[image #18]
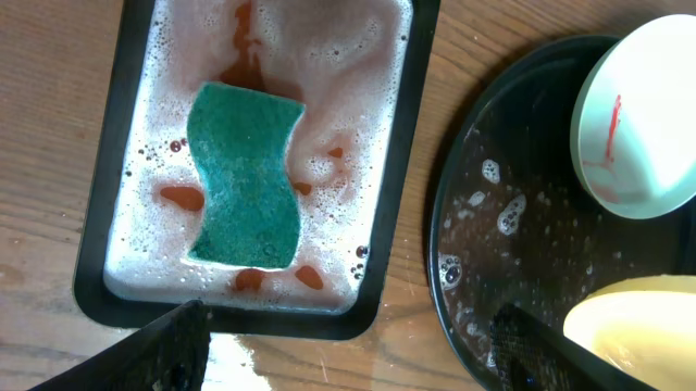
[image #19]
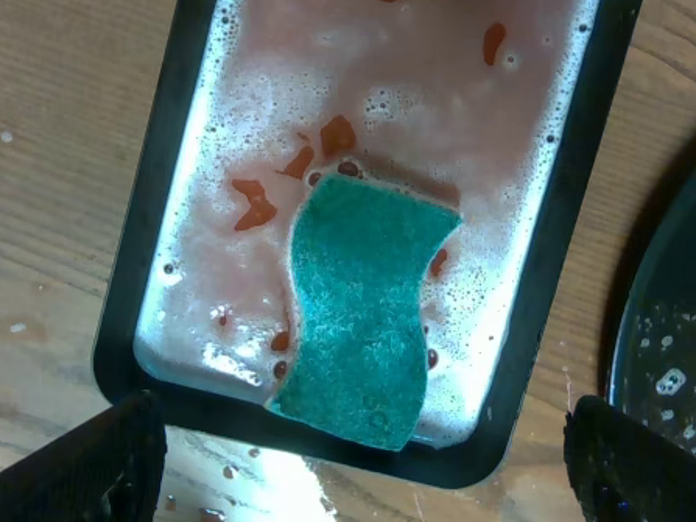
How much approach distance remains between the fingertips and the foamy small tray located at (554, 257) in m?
0.143
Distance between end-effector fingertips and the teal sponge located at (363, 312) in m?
0.134
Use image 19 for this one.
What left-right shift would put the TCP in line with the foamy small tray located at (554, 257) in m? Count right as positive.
0.090
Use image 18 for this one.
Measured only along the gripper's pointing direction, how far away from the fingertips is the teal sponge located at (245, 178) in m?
0.140
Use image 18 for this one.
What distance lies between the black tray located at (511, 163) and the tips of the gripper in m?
0.269
